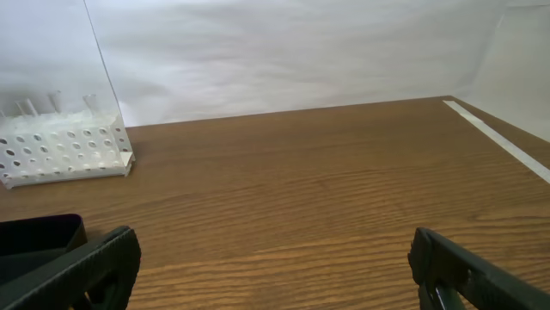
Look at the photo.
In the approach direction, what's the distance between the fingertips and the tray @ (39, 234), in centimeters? About 12.4 cm.
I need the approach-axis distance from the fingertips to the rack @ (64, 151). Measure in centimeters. About 26.3 cm.
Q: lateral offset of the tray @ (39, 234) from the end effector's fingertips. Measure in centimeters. Left 27.0 cm.
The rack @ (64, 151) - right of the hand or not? No.
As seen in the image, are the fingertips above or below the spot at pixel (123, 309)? Above.
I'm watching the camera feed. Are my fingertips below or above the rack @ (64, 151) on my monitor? Below.
